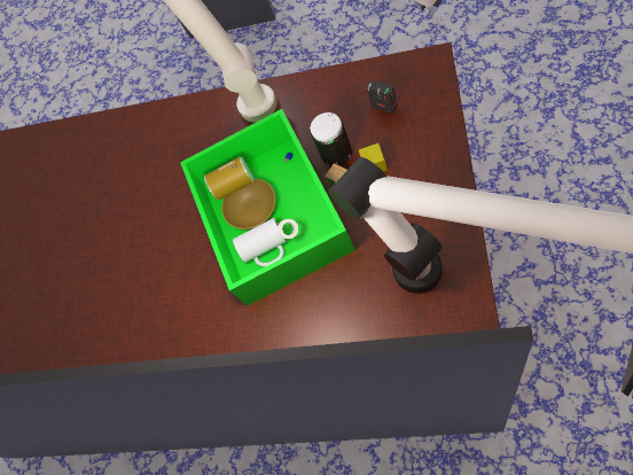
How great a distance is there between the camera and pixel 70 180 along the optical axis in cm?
176.7

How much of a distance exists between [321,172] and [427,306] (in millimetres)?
458

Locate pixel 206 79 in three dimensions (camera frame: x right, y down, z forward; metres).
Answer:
(-0.519, -0.747, 2.777)

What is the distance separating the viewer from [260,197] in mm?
1567

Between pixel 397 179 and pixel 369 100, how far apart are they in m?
0.50

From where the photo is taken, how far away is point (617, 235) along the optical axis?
1034 mm

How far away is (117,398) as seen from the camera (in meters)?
1.16

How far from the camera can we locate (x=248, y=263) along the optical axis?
1503 millimetres

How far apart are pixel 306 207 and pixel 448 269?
15.59 inches

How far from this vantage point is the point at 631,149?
2135mm

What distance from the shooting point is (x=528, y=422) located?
6.109 ft

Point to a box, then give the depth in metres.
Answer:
(382, 96), 1.533 metres

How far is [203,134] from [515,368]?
109.9cm

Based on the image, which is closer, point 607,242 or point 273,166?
point 607,242

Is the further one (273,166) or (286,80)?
(286,80)

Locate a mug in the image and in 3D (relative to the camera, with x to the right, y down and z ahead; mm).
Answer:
(259, 242), at (-138, 12, 1438)

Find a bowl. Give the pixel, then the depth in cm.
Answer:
(249, 205), 156.7 cm

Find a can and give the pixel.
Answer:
[228,178]

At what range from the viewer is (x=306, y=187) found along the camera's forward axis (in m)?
1.55

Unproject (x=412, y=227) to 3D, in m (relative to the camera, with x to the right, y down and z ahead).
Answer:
(0.202, -0.021, 1.249)
